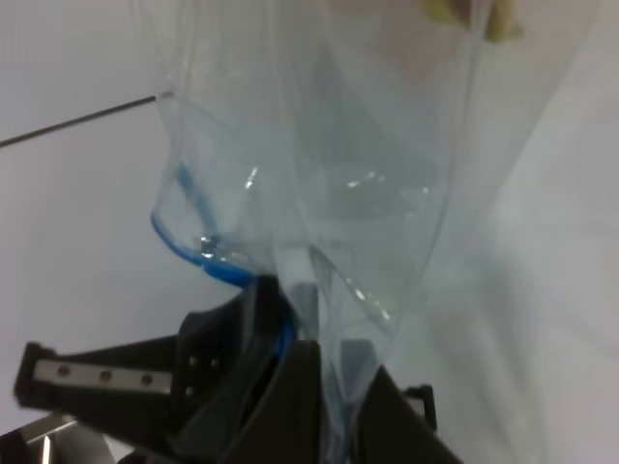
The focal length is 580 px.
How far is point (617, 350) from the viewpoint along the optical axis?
229 millimetres
